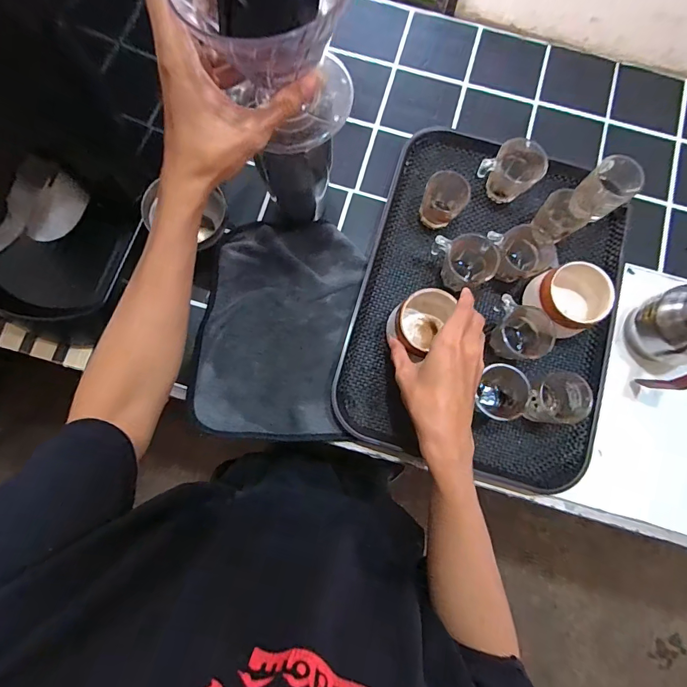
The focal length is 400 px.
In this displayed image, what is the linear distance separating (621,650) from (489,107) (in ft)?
5.337

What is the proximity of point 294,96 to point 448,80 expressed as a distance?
0.368 metres

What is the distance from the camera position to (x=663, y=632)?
1207mm

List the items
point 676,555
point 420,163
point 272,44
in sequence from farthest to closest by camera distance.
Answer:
point 676,555
point 420,163
point 272,44

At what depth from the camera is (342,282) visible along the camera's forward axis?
1.565 feet

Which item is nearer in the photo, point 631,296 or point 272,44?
point 272,44

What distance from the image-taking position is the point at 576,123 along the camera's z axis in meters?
0.537

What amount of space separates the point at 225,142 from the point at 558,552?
1601mm

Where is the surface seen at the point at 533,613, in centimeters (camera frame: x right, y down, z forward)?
(64.8, 92.4, 135.1)

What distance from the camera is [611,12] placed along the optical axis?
1484 millimetres

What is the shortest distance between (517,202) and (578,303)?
15.1 cm

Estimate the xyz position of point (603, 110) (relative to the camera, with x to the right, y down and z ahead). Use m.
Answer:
(0.356, -0.320, 0.542)

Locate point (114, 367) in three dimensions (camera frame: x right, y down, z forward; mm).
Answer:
(-197, 20, 339)

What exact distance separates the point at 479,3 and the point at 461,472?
1.948 metres

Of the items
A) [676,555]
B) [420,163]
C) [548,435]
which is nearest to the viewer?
[548,435]

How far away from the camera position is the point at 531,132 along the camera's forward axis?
0.530 m

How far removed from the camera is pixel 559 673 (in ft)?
4.150

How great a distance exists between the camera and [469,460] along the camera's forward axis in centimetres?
35.2

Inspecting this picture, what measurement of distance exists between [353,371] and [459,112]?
38.0 cm

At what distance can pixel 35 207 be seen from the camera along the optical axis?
35.6 cm

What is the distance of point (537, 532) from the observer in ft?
4.514

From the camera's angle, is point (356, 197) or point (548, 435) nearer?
point (548, 435)

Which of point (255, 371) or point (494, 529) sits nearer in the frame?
point (255, 371)
